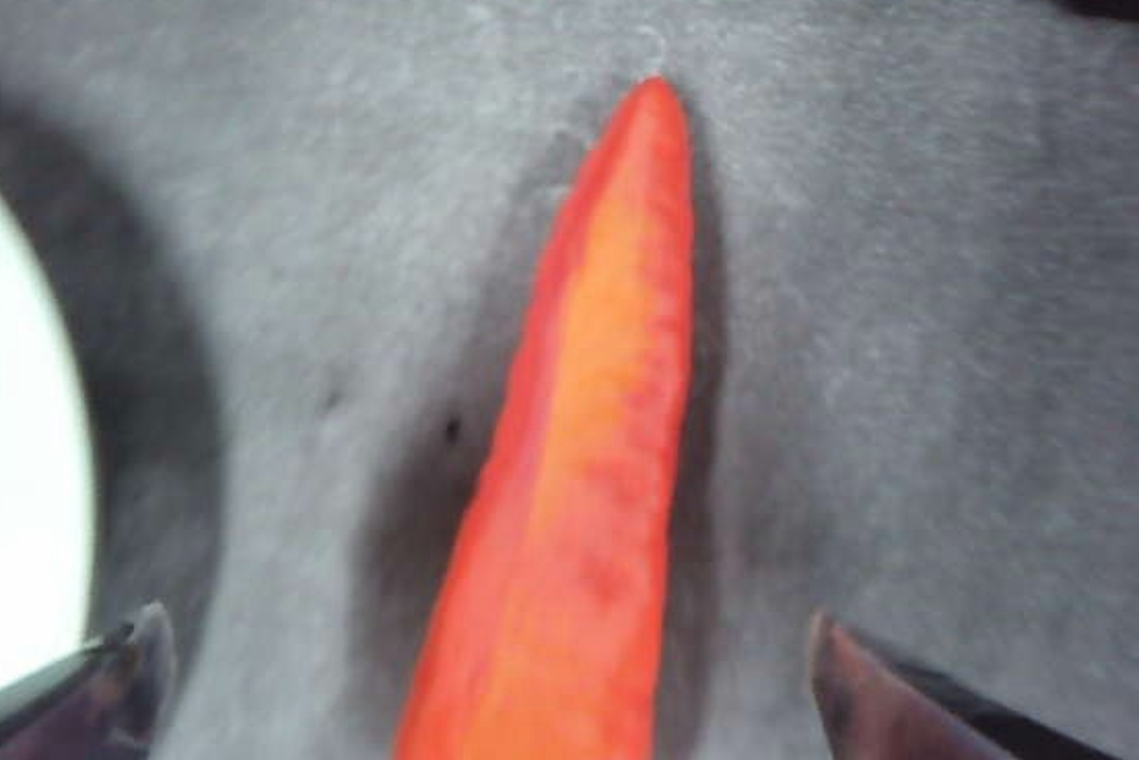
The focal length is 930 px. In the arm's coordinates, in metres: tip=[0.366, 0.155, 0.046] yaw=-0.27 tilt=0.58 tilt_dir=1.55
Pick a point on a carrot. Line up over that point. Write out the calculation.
Carrot: pixel (565, 548)
Spot straight below the gripper: (496, 639)
Offset right in the picture ≈ 0.010 m
Offset up in the picture ≈ 0.013 m
Picture right, in the arm's axes = (cos(yaw), sin(yaw)) = (cos(-0.27), sin(-0.27)) = (0.964, -0.267)
Picture up, in the arm's axes = (-sin(yaw), cos(yaw)) = (0.267, 0.964)
Move = offset right × picture right + offset up × picture up = 0.010 × (0.964, -0.267) + 0.013 × (0.267, 0.964) = (0.013, 0.010) m
Target = tip + move = (0.366, 0.155) + (0.013, 0.010) = (0.379, 0.165) m
Distance to move = √(0.013² + 0.010²) = 0.016 m
Lined up before moving (within 0.02 m)? 0.016 < 0.02, so yes
